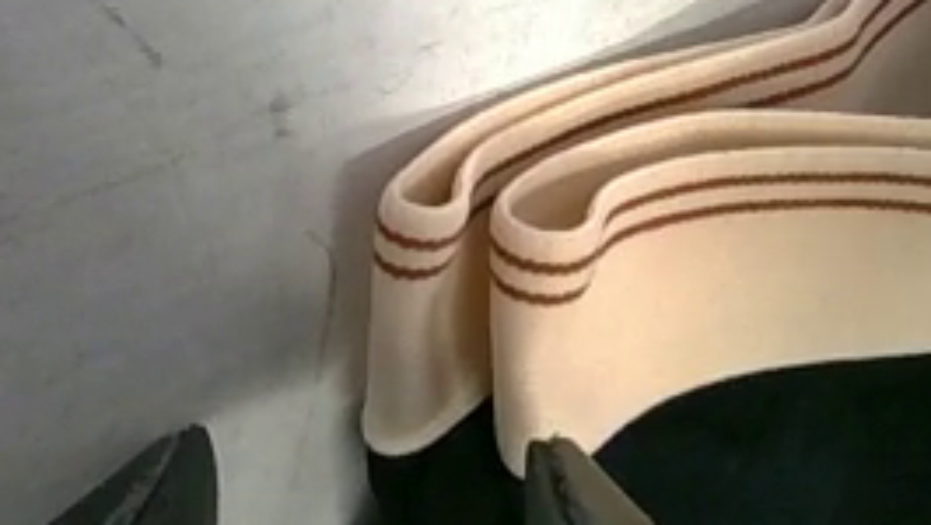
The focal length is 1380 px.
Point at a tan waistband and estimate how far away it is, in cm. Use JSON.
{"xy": [649, 229], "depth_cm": 15.7}
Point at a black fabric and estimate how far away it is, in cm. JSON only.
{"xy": [883, 495], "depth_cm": 23.7}
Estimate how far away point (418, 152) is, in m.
0.153
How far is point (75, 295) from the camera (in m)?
0.132
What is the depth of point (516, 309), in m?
0.151
